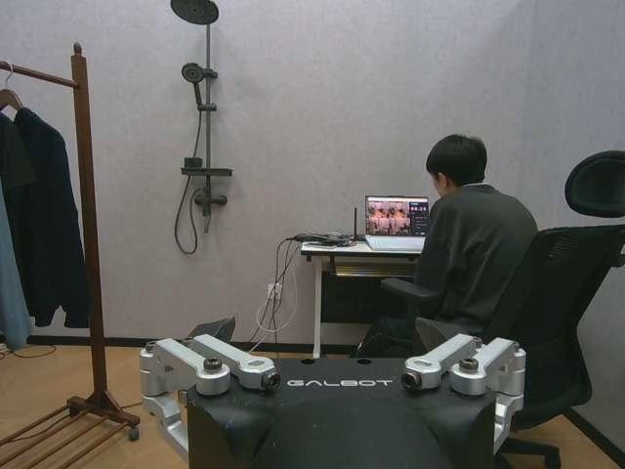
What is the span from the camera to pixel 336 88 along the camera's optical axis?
7.316ft

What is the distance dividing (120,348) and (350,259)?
161.9cm

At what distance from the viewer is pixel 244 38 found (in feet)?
7.233

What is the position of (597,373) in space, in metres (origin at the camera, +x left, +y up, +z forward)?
(-1.231, -0.584, 1.616)

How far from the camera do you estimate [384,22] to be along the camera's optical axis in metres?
2.178

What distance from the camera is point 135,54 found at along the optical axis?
222.6 centimetres

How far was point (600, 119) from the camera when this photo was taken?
64.47 inches

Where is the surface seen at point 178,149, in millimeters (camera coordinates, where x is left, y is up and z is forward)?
(783, 529, 2291)

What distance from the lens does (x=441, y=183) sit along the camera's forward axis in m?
1.428

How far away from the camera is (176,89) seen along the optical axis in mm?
2248

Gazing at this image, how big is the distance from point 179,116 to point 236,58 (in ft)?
1.585

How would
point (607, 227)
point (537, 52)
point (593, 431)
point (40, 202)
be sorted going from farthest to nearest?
point (537, 52), point (593, 431), point (40, 202), point (607, 227)

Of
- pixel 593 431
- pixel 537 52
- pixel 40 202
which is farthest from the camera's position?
pixel 537 52

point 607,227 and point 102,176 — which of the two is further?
point 102,176

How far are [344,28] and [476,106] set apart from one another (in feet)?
2.925

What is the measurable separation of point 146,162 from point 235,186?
557mm

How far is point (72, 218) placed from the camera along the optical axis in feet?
4.015

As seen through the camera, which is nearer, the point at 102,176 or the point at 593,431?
the point at 593,431

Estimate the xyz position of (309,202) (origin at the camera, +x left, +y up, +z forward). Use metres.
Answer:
(-0.004, 0.207, 2.319)

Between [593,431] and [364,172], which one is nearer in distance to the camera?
[593,431]

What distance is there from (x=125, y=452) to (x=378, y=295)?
140.6 cm

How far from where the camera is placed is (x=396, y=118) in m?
2.245

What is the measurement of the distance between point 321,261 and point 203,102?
3.808ft
